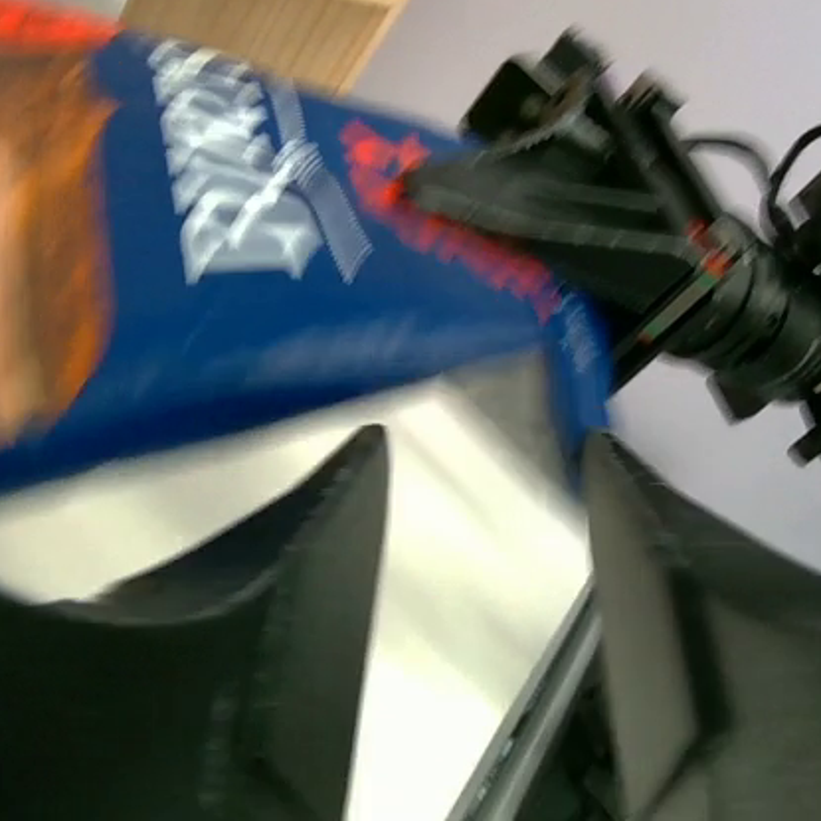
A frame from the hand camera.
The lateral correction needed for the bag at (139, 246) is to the left.
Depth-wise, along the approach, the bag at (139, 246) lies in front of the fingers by 0.006 meters.
